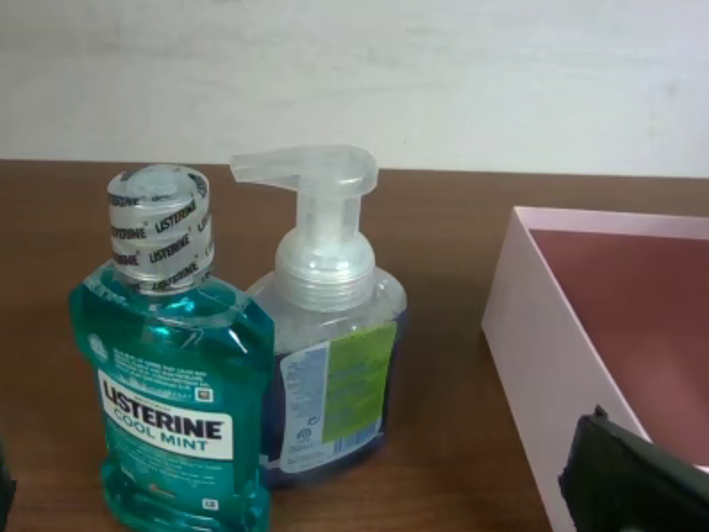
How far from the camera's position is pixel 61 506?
0.265 m

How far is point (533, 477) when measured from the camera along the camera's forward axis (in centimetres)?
31.3

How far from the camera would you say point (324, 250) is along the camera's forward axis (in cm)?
22.8

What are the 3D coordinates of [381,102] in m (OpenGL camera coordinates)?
(0.026, 0.167, -0.594)

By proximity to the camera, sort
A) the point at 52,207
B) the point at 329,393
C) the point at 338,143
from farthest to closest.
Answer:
1. the point at 338,143
2. the point at 52,207
3. the point at 329,393

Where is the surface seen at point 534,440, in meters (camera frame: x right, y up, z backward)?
(0.093, -0.091, -0.317)

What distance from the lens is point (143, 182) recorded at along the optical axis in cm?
16.6

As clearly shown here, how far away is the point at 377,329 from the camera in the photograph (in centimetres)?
24.4

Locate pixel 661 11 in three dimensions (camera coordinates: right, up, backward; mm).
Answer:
(294, 246, -579)

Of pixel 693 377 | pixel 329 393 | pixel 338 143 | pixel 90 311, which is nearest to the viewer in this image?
pixel 90 311

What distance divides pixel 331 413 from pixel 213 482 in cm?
6.3

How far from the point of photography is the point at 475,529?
0.283m

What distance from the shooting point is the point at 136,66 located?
0.544m

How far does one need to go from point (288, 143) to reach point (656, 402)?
40.4 centimetres

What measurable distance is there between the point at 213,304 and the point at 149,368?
0.030 meters

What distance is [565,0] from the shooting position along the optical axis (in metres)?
0.563

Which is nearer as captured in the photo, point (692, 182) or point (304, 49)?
point (304, 49)

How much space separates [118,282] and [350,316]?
0.305 feet

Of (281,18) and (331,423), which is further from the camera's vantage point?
(281,18)

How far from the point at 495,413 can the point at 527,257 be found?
9.1cm

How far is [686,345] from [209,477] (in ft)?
1.123

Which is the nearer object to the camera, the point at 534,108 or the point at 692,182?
the point at 534,108

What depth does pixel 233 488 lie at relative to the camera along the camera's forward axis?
0.225 m
